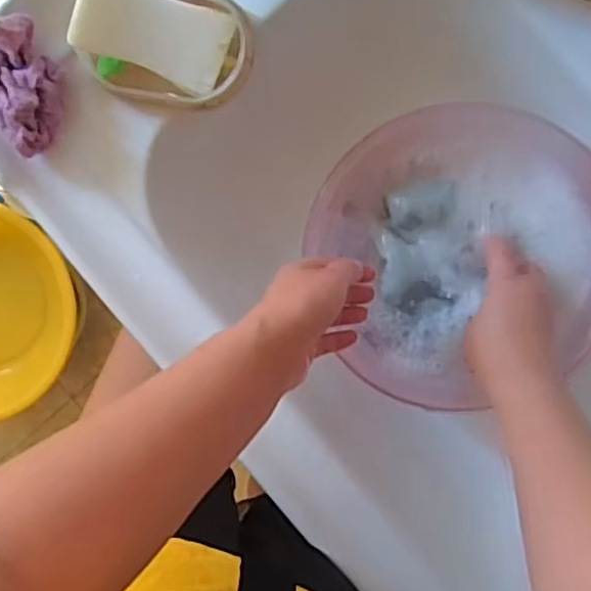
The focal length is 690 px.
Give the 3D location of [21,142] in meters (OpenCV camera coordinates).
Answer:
(-0.206, -0.115, 0.496)

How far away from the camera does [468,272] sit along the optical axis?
588 millimetres

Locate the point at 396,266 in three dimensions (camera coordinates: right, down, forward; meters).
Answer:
(0.082, -0.024, 0.594)

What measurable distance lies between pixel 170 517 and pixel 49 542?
0.08 m

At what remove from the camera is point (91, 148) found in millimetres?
534

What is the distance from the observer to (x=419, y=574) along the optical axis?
0.56 m

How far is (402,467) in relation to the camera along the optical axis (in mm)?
572

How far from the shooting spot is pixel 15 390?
1053mm

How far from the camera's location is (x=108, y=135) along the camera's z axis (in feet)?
1.75

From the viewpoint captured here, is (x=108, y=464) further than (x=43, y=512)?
Yes

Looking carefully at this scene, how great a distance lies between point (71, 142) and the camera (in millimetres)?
529

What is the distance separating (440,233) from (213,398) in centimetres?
30.1

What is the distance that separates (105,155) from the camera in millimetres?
534

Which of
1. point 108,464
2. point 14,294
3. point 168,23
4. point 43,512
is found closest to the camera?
point 43,512

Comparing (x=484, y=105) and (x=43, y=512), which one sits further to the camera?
(x=484, y=105)

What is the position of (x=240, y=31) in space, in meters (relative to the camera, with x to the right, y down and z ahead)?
(-0.040, -0.185, 0.484)

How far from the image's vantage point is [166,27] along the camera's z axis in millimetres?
477

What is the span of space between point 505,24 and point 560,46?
0.04 meters

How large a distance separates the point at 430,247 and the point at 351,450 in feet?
0.59

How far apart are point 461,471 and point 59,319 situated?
2.905 ft

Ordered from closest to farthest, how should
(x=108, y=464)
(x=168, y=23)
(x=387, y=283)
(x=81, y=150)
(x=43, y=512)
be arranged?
1. (x=43, y=512)
2. (x=108, y=464)
3. (x=168, y=23)
4. (x=81, y=150)
5. (x=387, y=283)

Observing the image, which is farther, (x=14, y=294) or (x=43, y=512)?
(x=14, y=294)

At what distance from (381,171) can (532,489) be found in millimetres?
288
